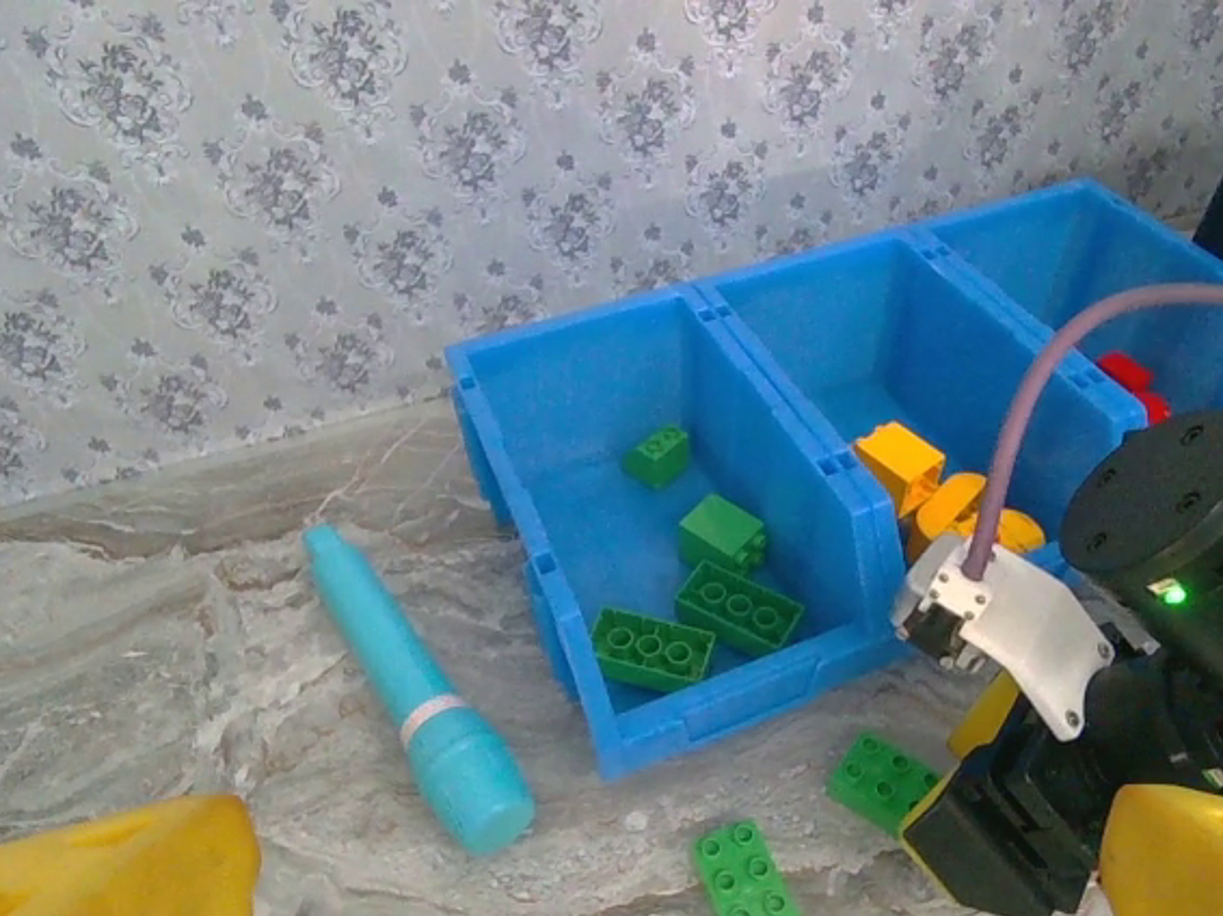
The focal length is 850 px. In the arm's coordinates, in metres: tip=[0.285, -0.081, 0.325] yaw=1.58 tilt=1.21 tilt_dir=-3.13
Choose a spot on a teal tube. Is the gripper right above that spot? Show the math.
Teal tube: pixel (467, 776)
Spot straight below the gripper: below the image
Gap right in the image ≈ -0.099 m
Gap up in the image ≈ 0.140 m
Image right, in the arm's axes = (cos(yaw), sin(yaw)) = (cos(1.58), sin(1.58)) = (-0.009, 1.000)
Image up, in the arm's axes = (-sin(yaw), cos(yaw)) = (-1.000, -0.009)
Move = gap right × image right + gap up × image up = -0.099 × (-0.009, 1.000) + 0.140 × (-1.000, -0.009) = (-0.139, -0.100) m
Target = tip + move = (0.285, -0.081) + (-0.139, -0.100) = (0.146, -0.181) m
Distance to move = √((-0.139)² + (-0.100)²) = 0.171 m
Lined up (within 0.02 m)? 0.171 ≥ 0.02, so no
